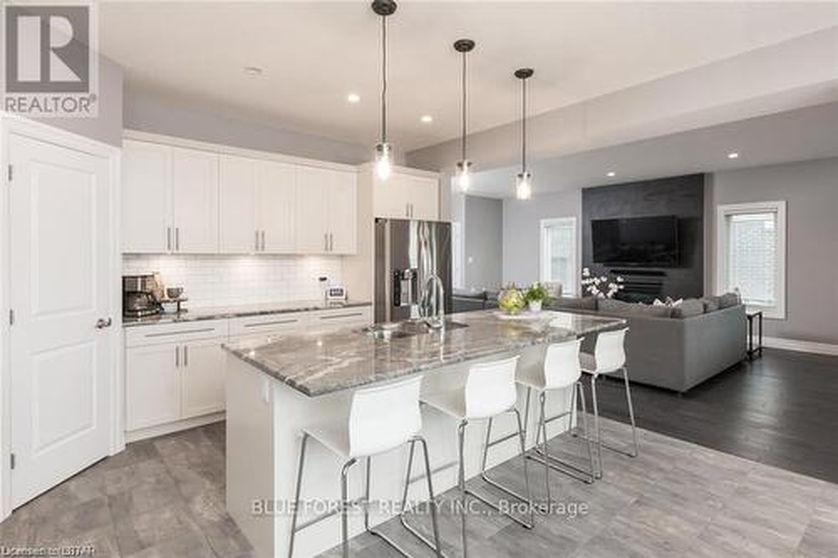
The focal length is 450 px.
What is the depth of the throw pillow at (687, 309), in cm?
469.5
